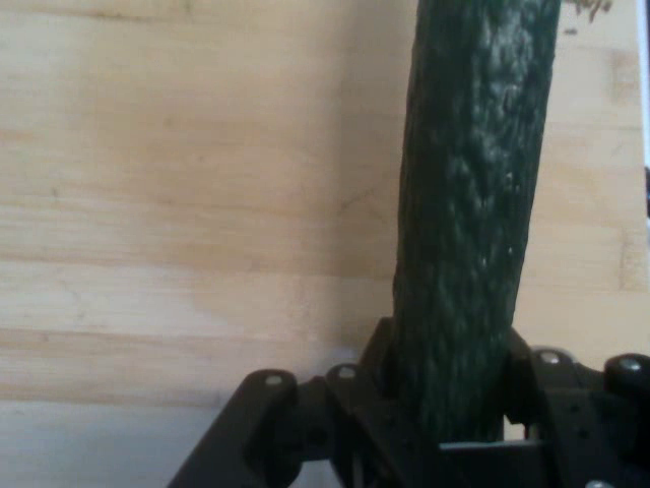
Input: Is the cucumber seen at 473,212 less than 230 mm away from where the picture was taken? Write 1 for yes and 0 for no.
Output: 1
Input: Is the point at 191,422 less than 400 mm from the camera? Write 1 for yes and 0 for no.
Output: 1
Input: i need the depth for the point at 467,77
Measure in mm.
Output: about 125 mm
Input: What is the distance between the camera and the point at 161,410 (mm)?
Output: about 172 mm
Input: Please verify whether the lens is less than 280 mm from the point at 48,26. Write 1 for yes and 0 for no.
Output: 1
